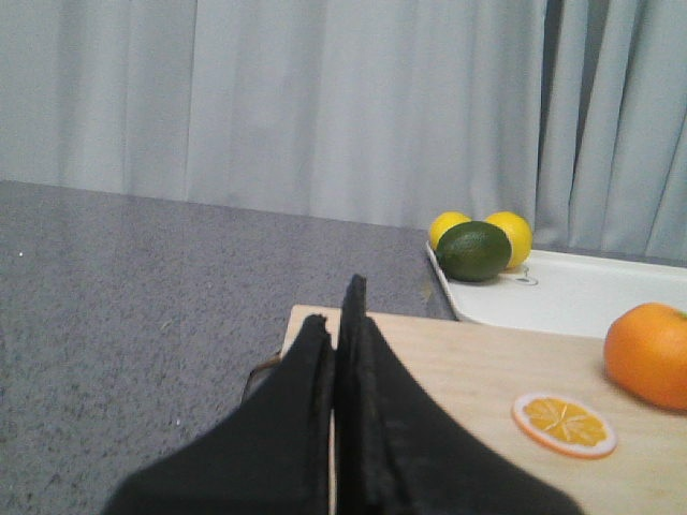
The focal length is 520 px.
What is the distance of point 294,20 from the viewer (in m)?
0.706

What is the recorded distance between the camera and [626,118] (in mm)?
769

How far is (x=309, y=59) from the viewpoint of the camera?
72.1 centimetres

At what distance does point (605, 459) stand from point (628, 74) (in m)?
0.646

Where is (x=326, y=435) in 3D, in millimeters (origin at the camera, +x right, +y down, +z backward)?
(-3, 33, -86)

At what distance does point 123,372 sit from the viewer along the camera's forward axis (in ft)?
1.095

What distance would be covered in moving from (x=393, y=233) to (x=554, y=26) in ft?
1.170

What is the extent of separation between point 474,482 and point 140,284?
457 millimetres

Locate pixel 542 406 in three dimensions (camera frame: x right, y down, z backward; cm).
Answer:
(12.0, 10.4, -32.1)

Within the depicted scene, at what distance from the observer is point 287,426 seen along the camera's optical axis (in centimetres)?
7.3

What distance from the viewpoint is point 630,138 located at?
0.770 metres

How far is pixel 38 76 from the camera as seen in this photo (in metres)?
0.720

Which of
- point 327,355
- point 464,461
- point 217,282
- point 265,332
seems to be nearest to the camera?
point 464,461

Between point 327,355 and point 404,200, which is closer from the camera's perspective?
point 327,355

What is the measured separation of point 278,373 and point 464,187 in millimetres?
724

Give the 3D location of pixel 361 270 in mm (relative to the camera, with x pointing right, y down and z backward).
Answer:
(19, 41, -579)

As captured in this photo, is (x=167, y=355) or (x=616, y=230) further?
(x=616, y=230)

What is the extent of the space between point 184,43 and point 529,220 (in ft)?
1.801

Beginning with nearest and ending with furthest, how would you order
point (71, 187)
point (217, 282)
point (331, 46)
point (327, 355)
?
point (327, 355)
point (217, 282)
point (331, 46)
point (71, 187)

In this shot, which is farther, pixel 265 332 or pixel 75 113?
pixel 75 113

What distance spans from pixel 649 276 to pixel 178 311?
59.1cm

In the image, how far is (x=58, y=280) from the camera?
461 mm

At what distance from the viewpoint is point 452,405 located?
0.315 meters
